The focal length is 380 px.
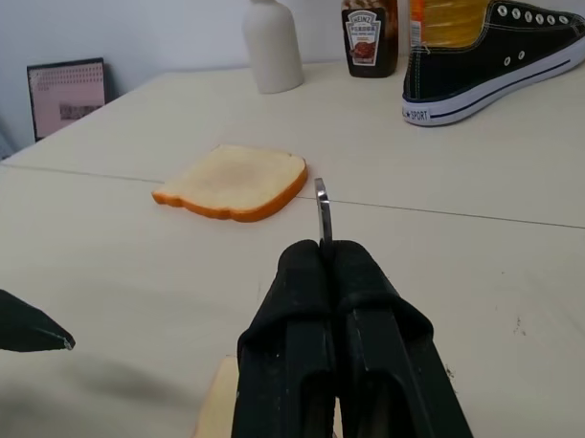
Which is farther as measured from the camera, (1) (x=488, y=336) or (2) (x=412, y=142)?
(2) (x=412, y=142)

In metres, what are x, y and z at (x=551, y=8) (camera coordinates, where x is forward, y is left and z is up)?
(0.488, -0.331, 0.271)

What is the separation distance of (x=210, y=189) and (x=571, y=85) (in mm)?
389

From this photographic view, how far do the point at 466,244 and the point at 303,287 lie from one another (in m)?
0.21

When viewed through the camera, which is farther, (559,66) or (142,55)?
(142,55)

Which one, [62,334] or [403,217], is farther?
[403,217]

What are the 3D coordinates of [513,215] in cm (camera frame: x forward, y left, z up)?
(26.6, -15.5, 0.2)

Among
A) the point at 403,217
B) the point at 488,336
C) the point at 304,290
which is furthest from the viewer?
the point at 403,217

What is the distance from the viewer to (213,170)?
1.266 feet

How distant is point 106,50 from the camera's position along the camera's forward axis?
87.5 cm

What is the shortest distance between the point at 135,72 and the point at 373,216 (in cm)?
80.5

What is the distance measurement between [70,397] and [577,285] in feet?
0.97

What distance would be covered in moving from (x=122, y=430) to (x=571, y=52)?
53.2 cm

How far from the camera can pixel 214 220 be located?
1.099ft

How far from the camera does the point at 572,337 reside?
0.19 meters

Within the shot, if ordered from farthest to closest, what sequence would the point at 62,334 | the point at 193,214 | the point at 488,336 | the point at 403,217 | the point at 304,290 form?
the point at 193,214 > the point at 403,217 > the point at 488,336 > the point at 62,334 > the point at 304,290

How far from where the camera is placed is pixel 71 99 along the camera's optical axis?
96.6 centimetres

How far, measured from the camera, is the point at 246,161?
387 mm

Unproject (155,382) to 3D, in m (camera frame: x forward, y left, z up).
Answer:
(0.211, 0.078, -0.093)

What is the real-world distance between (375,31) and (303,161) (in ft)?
0.84

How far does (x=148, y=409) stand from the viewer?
0.20 meters

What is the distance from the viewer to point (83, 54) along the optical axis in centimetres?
91.8

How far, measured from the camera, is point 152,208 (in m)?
0.38
